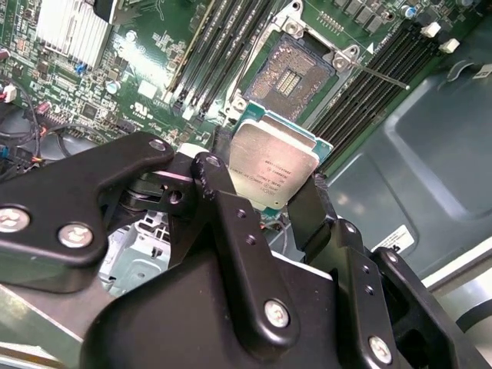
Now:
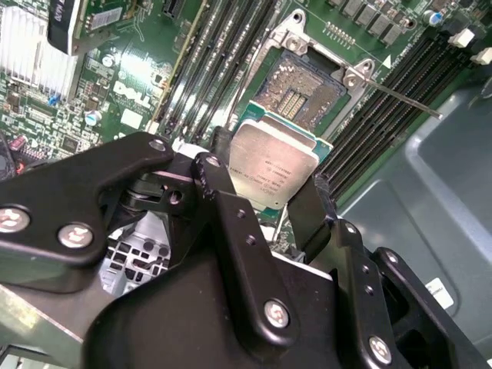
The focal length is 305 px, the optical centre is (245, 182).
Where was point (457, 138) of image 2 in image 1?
[426, 115]
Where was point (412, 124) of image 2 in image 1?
[390, 104]
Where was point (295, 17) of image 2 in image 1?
[294, 5]
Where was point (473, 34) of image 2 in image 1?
[439, 27]
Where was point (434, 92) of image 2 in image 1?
[409, 76]
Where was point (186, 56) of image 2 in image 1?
[200, 34]
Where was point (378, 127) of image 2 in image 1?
[361, 105]
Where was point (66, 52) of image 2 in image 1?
[107, 21]
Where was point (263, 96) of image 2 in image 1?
[264, 73]
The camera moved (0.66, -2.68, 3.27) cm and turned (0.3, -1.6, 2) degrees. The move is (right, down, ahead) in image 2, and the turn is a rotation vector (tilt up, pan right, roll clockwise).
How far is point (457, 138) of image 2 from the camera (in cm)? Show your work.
In image 1: (426, 115)
Lens distortion: small
With the camera's turn undone = (426, 115) rotated by (-0.3, 1.6, -2) degrees = (435, 109)
Disparity in y = 109 - 138 = -29 px
Pixels from centre = 109 - 182 = -73 px
Depth = (focal length · move down - pixels from centre · move ahead) / disparity = (305 · (-2.68) - (-73) · 3.27) / (-29) = (-817.4 - (-238.71)) / (-29) = -578.69 / (-29) = 20.0 cm
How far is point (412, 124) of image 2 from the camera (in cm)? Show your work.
In image 1: (390, 104)
Lens distortion: small
With the camera's turn undone = (390, 104) rotated by (-0.3, 1.6, -2) degrees = (398, 99)
Disparity in y = 99 - 124 = -25 px
Pixels from centre = 99 - 182 = -83 px
Depth = (focal length · move down - pixels from centre · move ahead) / disparity = (305 · (-2.68) - (-83) · 3.27) / (-25) = (-817.4 - (-271.41)) / (-25) = -545.99 / (-25) = 21.8 cm
